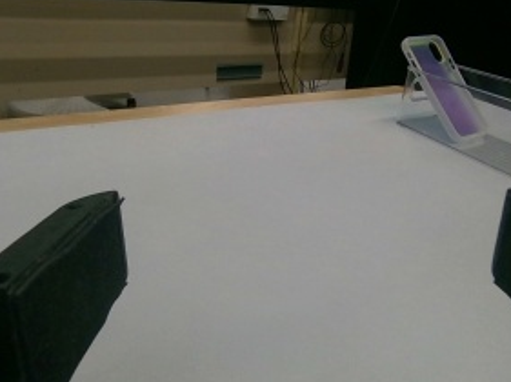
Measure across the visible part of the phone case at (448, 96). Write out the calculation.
True span ≈ 15.2 cm
Edges: (418, 37), (472, 141)
Span in the image = √((472 - 418)² + (141 - 37)²) = 117 px
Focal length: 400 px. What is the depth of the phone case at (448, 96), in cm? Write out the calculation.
Distance = focal length × true span / span in the image = 400 × 15.2 / 117 = 52.0 cm
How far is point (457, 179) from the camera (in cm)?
38.7
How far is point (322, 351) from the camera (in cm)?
19.7
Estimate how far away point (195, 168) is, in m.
0.357
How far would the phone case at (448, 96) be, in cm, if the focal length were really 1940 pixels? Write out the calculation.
Distance = focal length × true span / span in the image = 1940 × 15.2 / 117 = 252.0 cm
